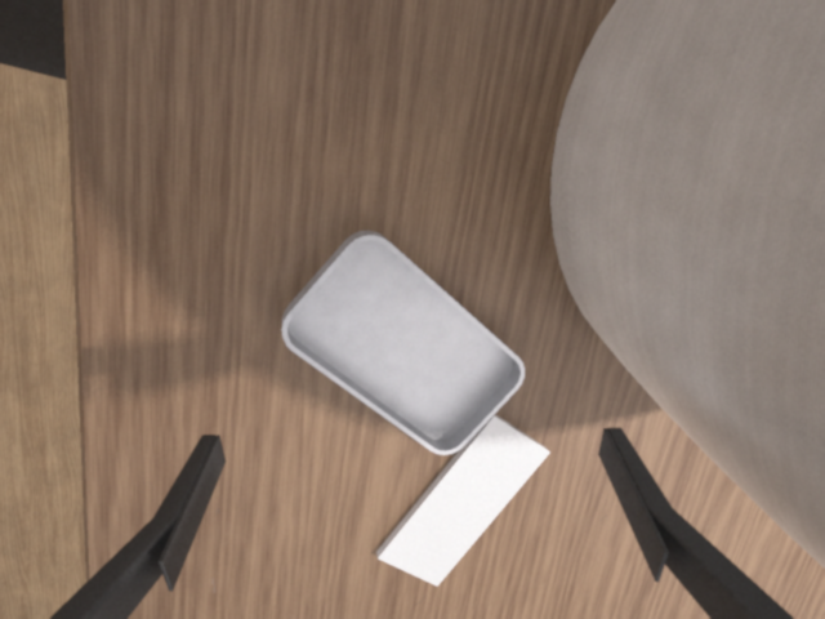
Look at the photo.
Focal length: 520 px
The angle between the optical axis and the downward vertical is 22 deg.
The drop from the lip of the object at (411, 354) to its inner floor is 0.8cm.
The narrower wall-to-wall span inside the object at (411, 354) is 4.8cm.
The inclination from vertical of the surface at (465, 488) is 90 deg.
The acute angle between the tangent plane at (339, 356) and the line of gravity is 90 deg.
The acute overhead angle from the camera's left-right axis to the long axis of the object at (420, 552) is 52 deg.
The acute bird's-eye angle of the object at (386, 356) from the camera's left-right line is 43 deg.
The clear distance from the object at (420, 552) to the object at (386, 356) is 0.5cm.
